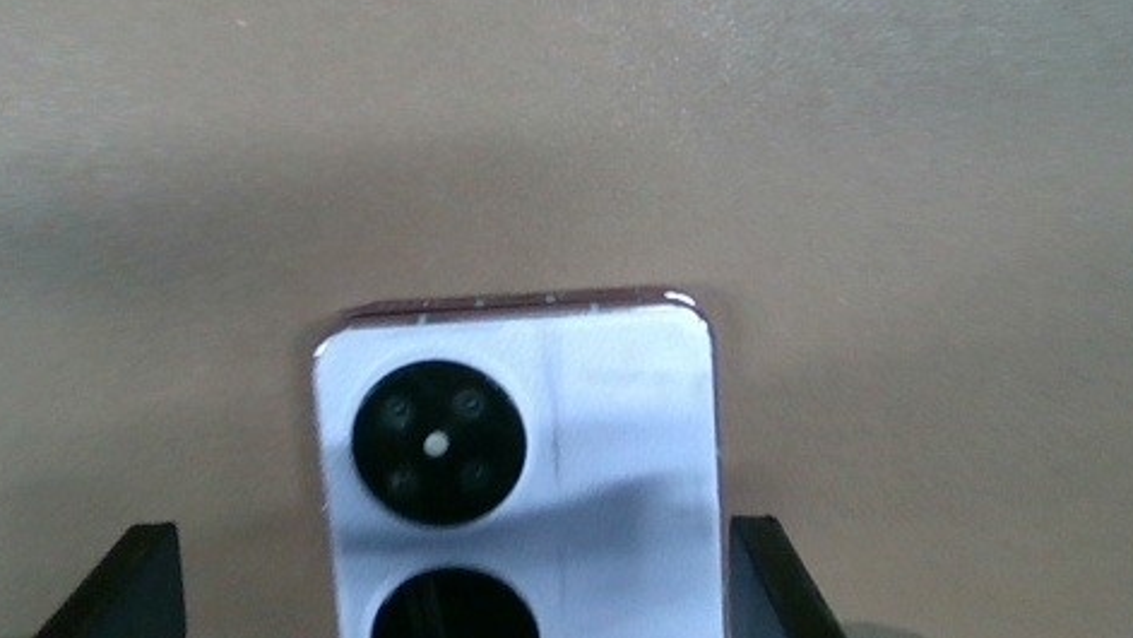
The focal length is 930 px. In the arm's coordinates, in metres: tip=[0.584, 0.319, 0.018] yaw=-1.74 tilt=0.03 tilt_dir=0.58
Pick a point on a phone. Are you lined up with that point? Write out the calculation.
Phone: at (523, 521)
Going straight down, the gripper lands at: (457, 534)
Offset right in the image: about 0.012 m
Offset up in the image: about 0.001 m
Image right, in the arm's axes = (cos(yaw), sin(yaw)) = (cos(-1.74), sin(-1.74)) = (-0.168, -0.986)
Image up, in the arm's axes = (-sin(yaw), cos(yaw)) = (0.986, -0.168)
Move = offset right * image right + offset up * image up = 0.012 * (-0.168, -0.986) + 0.001 * (0.986, -0.168) = (-0.001, -0.012) m
Goal = tip + move = (0.584, 0.319) + (-0.001, -0.012) = (0.583, 0.307) m
Length of the move = sqrt((-0.001)^2 + (-0.012)^2) = 0.012 m
Lined up (within 0.02 m)? 0.012 < 0.02, so yes
